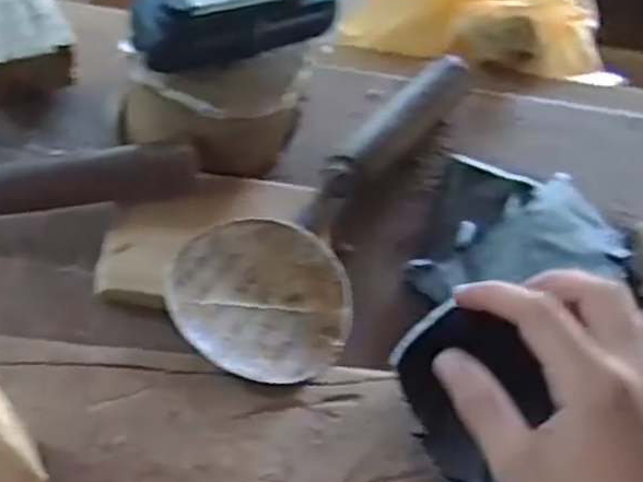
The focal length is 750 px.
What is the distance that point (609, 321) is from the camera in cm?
33.9

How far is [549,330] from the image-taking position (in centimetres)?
32.1

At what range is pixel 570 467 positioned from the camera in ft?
1.023

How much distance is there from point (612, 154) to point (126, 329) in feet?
1.121

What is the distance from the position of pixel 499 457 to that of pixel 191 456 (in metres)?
0.127

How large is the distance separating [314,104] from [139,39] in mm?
144

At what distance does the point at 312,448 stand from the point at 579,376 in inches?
4.64

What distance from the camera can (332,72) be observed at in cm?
52.4

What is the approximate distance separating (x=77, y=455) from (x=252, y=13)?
0.776 feet

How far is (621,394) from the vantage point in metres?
0.307

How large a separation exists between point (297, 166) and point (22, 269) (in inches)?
6.92

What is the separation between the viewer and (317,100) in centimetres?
50.4

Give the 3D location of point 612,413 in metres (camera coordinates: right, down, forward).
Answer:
(0.098, 0.062, 0.307)

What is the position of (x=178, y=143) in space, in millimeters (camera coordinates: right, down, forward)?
(-79, -54, 409)

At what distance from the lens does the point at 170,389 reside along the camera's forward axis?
35.7 cm

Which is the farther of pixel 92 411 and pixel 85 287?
pixel 85 287

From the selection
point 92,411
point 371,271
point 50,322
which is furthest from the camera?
point 371,271

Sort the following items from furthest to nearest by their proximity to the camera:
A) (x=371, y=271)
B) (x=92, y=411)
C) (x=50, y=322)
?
(x=371, y=271)
(x=50, y=322)
(x=92, y=411)

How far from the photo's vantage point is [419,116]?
0.481 m

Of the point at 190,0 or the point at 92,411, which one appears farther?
the point at 190,0

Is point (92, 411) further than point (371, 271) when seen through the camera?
No

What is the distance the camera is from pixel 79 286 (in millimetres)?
397

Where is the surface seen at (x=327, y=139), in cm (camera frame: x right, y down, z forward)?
(-0.1, -6.2, 47.8)
